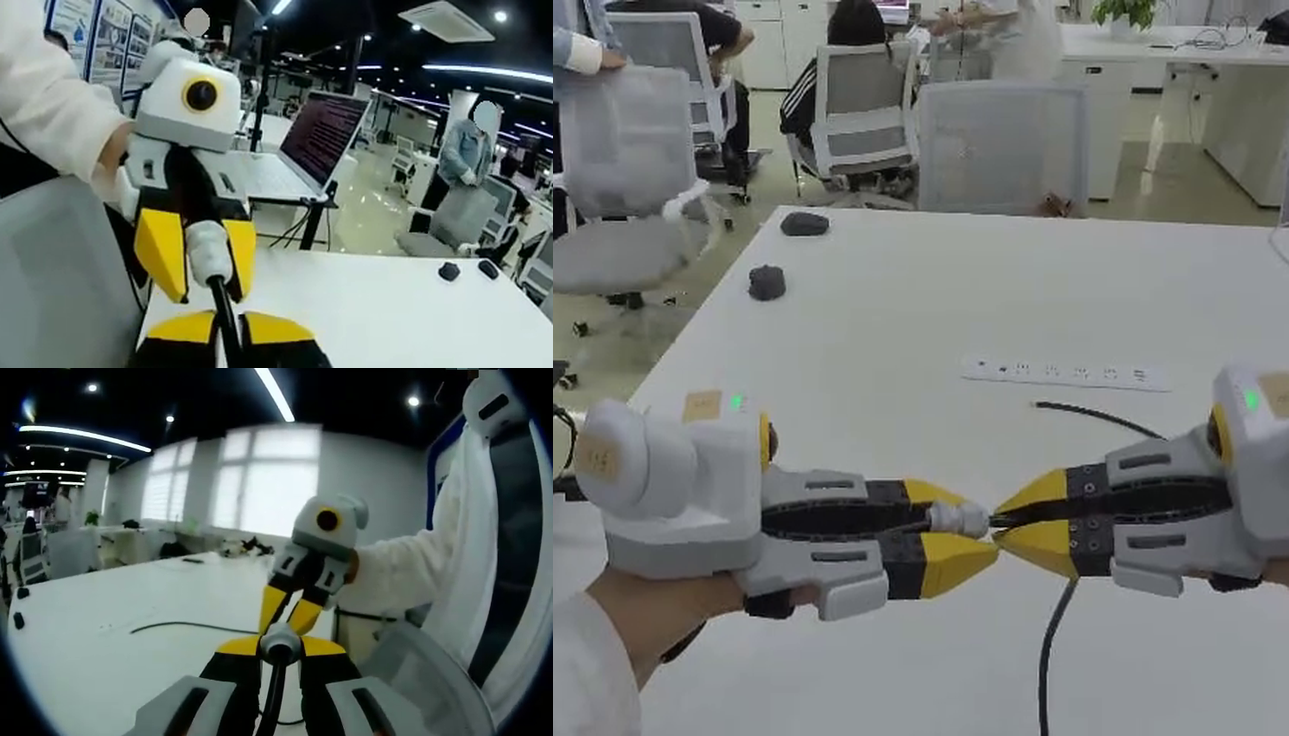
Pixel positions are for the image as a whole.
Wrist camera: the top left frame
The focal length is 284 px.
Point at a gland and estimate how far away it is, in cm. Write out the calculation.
Position in the image: (209, 253)
Endpoints: (187, 257), (230, 249)
Size in pixels = √((230 − 187)² + (257 − 249)²) = 44 px
Real size ≈ 2.1 cm
Distance from the camera = focal length × real size / size in pixels = 284 × 2.1 / 44 = 13.6 cm
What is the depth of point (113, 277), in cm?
36.5
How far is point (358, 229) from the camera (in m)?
2.583
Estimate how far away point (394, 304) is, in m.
0.514
